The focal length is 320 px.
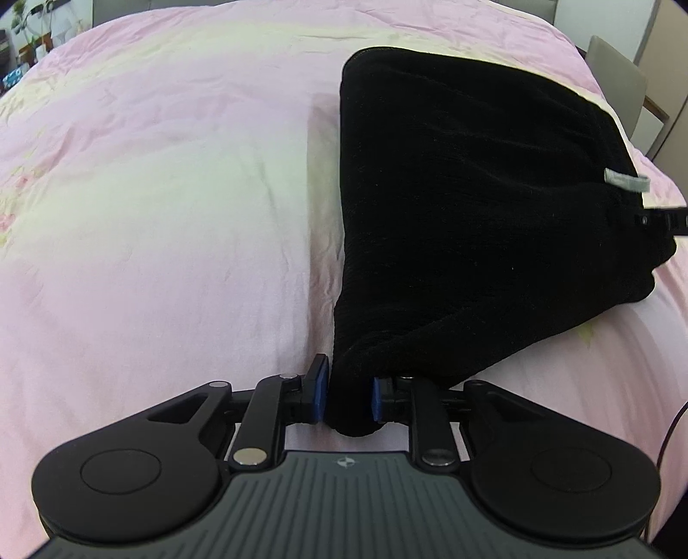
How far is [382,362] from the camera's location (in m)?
0.115

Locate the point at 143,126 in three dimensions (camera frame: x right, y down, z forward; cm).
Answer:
(-20.1, -15.9, 24.1)

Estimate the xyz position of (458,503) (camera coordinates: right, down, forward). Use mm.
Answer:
(21, 40, 46)

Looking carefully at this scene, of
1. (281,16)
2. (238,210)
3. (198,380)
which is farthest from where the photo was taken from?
(281,16)

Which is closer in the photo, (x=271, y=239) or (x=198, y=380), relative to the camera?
(x=198, y=380)

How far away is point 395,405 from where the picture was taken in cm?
9.6

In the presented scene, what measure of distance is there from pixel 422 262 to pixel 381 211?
34 mm

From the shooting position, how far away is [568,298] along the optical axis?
14.7 centimetres

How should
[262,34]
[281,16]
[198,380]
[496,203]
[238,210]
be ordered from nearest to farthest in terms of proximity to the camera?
[198,380]
[496,203]
[238,210]
[262,34]
[281,16]

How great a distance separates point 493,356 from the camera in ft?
0.420

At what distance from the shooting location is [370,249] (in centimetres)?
14.9

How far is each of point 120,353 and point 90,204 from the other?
0.435 feet

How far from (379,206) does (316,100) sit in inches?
7.69

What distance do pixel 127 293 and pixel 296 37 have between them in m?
0.510

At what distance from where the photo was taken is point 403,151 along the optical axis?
0.548 ft

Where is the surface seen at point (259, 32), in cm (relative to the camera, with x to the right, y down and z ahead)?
(-15.9, -46.6, 43.1)

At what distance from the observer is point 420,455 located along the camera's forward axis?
0.198ft

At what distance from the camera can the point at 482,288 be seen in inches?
5.48

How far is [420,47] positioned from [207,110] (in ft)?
1.426

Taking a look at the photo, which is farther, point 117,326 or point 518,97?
point 518,97

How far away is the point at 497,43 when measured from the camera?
561 mm

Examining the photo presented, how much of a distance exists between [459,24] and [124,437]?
0.939 metres

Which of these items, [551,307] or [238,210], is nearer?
[551,307]
